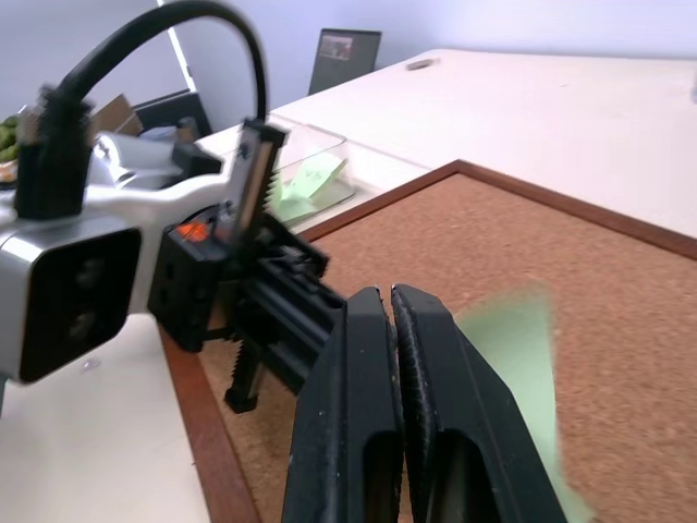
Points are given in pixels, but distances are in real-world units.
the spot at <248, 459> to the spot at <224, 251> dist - 10.2 centimetres.
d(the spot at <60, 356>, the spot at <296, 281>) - 7.4 centimetres.
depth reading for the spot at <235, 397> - 18.2 centimetres.
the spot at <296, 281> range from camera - 14.7 centimetres.
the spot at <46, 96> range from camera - 11.1 centimetres.
